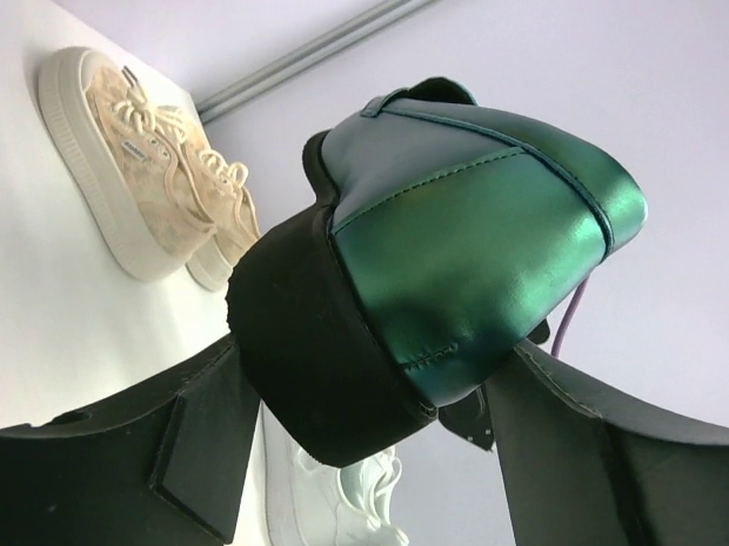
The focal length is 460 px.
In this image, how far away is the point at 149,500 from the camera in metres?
0.074

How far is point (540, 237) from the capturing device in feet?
0.373

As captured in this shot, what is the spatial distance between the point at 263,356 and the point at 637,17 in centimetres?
83.0

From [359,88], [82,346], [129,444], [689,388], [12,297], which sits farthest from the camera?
[359,88]

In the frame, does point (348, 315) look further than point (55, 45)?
No

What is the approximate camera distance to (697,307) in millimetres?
657

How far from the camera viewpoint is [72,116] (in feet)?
1.410

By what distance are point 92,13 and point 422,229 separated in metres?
0.651

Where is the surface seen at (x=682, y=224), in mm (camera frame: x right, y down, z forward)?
(469, -71, 666)

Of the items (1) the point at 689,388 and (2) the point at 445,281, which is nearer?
(2) the point at 445,281

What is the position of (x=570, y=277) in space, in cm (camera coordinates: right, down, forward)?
(5.4, 0.1, 11.9)

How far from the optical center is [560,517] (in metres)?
0.084

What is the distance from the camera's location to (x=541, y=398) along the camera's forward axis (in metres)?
0.093

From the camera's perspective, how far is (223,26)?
0.671 metres

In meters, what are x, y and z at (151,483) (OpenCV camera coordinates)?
(-0.035, 0.034, 0.075)

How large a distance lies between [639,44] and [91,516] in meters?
0.863

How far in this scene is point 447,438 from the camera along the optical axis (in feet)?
2.380

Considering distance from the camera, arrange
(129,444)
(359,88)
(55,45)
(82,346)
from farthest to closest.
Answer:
1. (359,88)
2. (55,45)
3. (82,346)
4. (129,444)

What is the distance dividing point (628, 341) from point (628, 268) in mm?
109

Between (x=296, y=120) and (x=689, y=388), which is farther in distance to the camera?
(x=296, y=120)

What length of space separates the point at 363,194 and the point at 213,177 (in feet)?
1.571

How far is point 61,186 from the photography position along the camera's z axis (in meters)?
0.420

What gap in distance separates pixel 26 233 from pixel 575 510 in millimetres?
426
